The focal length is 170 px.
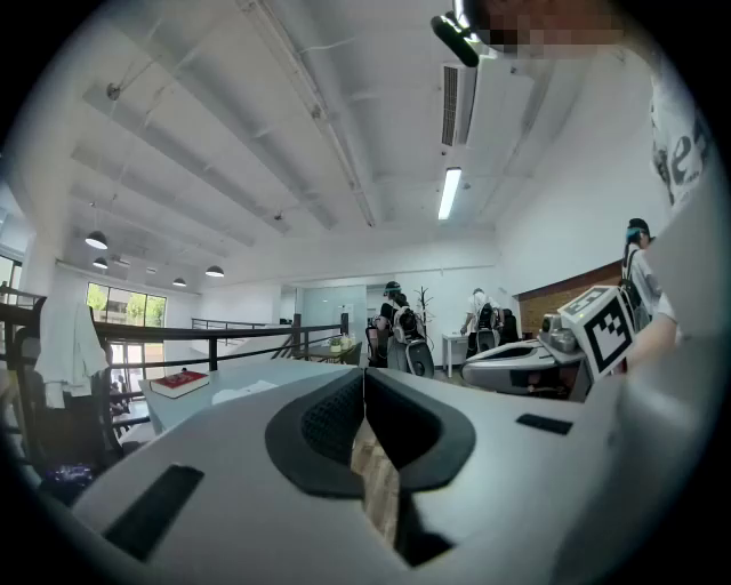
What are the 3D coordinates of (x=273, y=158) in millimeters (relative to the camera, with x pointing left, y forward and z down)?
(1592, 2399, -2289)

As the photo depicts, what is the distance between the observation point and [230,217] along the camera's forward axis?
394.6 cm

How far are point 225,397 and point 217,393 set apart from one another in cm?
6.9

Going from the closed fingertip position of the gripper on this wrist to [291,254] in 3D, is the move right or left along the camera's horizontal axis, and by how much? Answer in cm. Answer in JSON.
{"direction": "left", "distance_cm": 229.4}

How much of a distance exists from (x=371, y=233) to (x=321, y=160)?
2412 millimetres

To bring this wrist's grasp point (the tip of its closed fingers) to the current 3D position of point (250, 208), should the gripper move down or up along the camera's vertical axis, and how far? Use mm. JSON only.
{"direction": "up", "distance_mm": 2051}

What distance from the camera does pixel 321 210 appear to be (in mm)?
4050

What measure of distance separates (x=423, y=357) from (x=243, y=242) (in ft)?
20.001

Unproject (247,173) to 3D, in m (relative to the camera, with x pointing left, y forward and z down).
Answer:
(2.368, 2.711, -2.338)

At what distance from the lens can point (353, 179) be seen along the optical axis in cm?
280.2

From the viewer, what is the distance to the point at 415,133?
2.035 m

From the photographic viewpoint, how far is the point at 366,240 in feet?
15.415

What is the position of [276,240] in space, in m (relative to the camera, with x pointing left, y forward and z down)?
(2.948, 5.365, -1.615)

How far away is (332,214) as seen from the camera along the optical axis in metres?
4.180

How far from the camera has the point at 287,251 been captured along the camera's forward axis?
5217 mm

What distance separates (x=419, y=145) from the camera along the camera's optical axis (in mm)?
2251

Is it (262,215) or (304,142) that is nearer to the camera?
(304,142)

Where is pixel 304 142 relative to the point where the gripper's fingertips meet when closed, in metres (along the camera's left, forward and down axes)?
(0.975, 2.105, -2.422)

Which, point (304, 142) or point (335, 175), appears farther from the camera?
point (335, 175)

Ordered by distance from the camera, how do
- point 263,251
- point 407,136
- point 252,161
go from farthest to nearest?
point 263,251 → point 252,161 → point 407,136

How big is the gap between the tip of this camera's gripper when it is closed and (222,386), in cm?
106.0

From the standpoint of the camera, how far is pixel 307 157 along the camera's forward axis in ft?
8.280

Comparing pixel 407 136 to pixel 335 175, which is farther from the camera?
pixel 335 175

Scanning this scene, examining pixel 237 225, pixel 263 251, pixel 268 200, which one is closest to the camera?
pixel 268 200

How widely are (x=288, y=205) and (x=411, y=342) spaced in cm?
411.9

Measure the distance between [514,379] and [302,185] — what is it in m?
4.062

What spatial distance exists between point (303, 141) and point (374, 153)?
118.8cm
